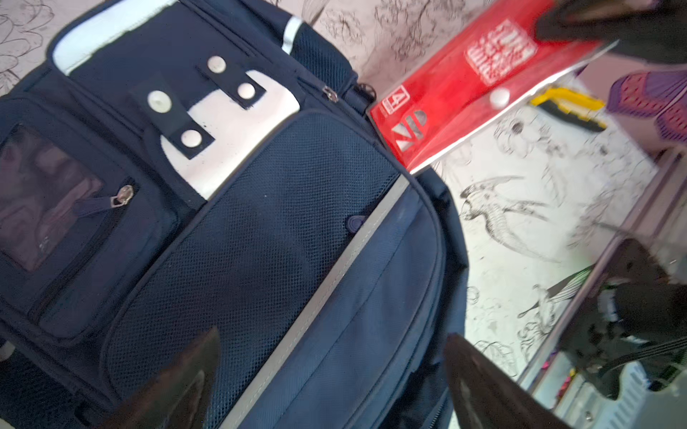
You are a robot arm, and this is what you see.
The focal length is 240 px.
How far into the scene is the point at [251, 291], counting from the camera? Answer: Approx. 6.4 inches
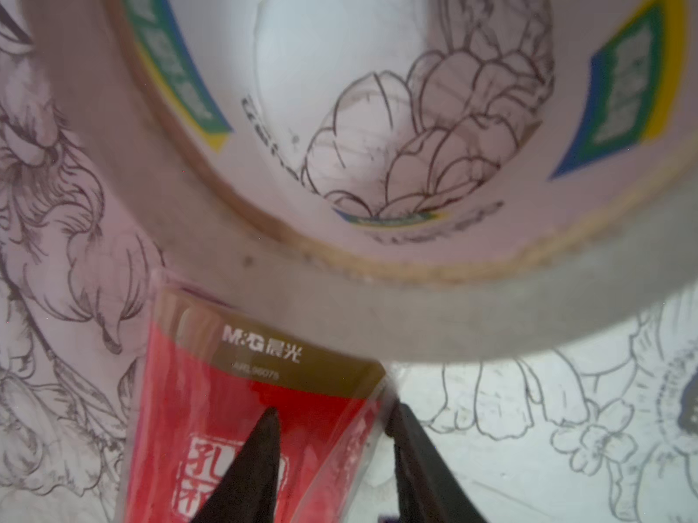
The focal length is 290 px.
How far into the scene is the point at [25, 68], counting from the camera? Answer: Approx. 3.3 inches
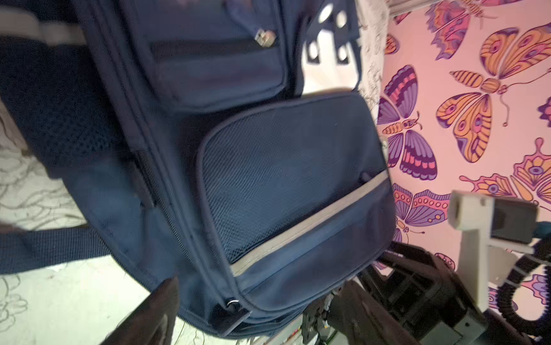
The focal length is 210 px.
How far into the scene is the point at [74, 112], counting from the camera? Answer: Approx. 4.2 inches
